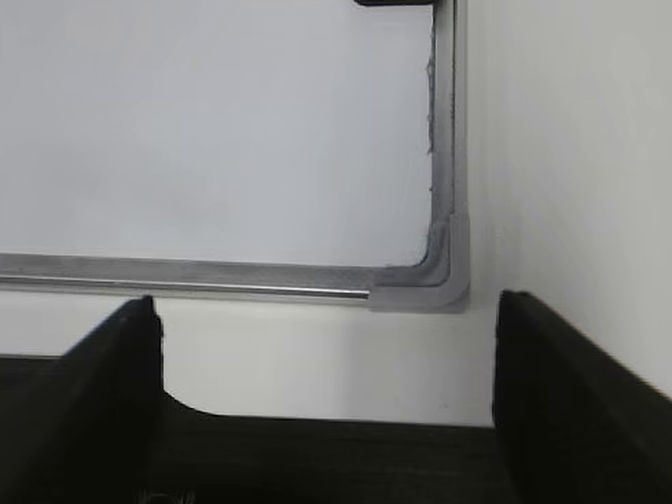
z offset the spot at pixel (270,56) from the spot at pixel (43,409) (centimetres) = 29.1
the spot at pixel (245,405) vs the spot at pixel (598,463) nearer = spot at pixel (598,463)
farther from viewpoint the spot at pixel (599,283) vs the spot at pixel (121,346) = spot at pixel (599,283)
the spot at pixel (118,404) observed depth (centimetres) = 10.0
